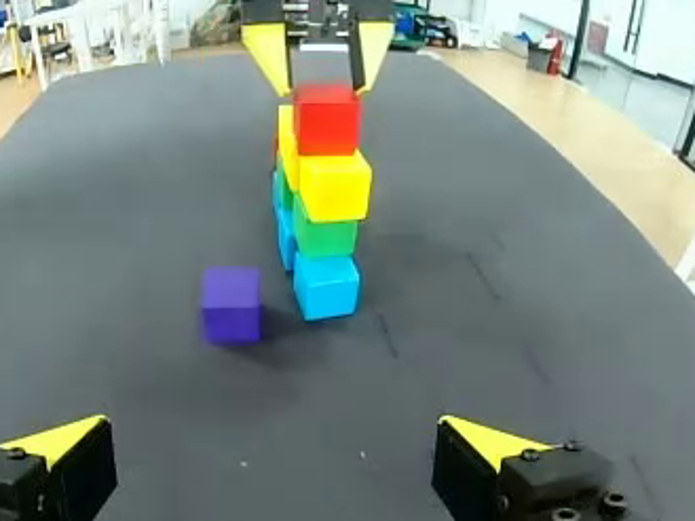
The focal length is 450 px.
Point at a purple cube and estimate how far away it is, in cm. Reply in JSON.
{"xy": [233, 304], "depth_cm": 22.6}
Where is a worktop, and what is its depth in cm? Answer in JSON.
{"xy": [531, 304], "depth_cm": 26.7}
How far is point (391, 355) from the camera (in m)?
0.238
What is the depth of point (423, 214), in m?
0.342
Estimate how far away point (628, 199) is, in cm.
187.0
